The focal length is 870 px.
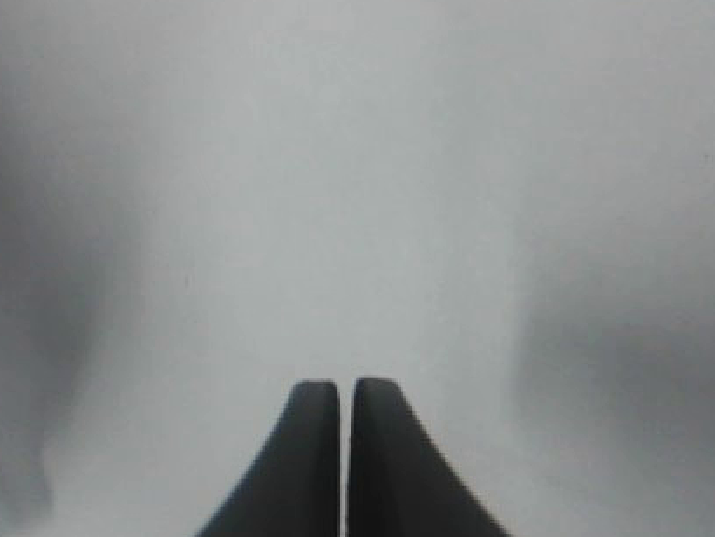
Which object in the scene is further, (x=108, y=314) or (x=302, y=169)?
(x=108, y=314)

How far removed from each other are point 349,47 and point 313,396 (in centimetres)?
10.5

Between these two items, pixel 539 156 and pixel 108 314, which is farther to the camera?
pixel 108 314

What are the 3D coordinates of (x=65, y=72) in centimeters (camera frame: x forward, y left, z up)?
(22.4, 7.6, 5.1)

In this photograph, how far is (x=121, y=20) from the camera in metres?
0.217

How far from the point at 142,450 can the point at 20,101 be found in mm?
97

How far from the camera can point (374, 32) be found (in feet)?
0.631

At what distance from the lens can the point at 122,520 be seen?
0.219 metres

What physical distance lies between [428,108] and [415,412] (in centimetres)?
6.6

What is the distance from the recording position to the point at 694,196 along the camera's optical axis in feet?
0.554

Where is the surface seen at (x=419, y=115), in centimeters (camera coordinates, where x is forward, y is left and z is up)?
(18.9, -1.4, 3.3)

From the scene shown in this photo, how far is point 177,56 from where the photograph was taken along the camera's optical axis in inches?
8.32

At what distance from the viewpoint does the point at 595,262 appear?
0.577 ft

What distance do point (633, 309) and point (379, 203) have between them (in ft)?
0.188

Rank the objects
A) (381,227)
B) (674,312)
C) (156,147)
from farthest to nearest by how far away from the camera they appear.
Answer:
(156,147) → (381,227) → (674,312)

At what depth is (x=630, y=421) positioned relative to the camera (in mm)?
174

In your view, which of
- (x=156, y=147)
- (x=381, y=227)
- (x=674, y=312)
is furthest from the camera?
(x=156, y=147)

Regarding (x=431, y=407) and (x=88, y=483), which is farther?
(x=88, y=483)

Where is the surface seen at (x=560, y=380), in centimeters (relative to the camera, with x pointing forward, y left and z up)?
(17.9, -4.1, -2.3)

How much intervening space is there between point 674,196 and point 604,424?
47 millimetres

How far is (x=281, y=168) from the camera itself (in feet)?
0.659

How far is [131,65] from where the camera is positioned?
0.216m

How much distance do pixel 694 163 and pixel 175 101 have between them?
0.119 metres
